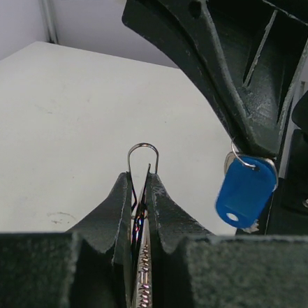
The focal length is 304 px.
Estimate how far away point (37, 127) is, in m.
0.59
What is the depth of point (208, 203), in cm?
44.6
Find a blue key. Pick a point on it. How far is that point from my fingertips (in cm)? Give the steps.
Where the fingertips would meet: at (143, 181), depth: about 14.9 cm
Blue key: at (245, 192), depth: about 13.1 cm
Forward = object depth - fingertip depth = 13.1 - 14.9 = -1.8 cm
Right of the fingertips: about 4.4 cm
Down from the fingertips: about 0.3 cm
Total distance = sqrt(forward^2 + right^2 + down^2) = sqrt((-1.8)^2 + 4.4^2 + 0.3^2) = 4.8 cm
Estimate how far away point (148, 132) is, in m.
0.57
